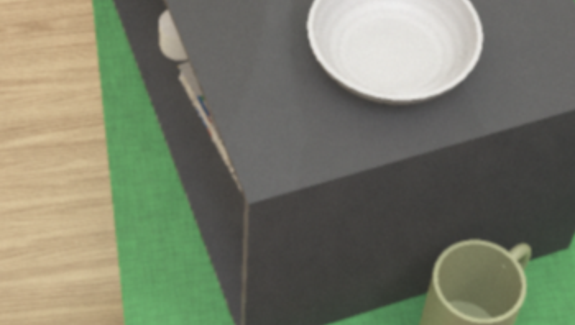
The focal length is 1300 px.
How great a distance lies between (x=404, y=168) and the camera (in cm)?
95.1

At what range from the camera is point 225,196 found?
1182 millimetres

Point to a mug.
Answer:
[475,294]

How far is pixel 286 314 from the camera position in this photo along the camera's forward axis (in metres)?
1.079

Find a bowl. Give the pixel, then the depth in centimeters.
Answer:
(395, 33), 99.8 centimeters

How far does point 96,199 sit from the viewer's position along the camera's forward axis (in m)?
1.902
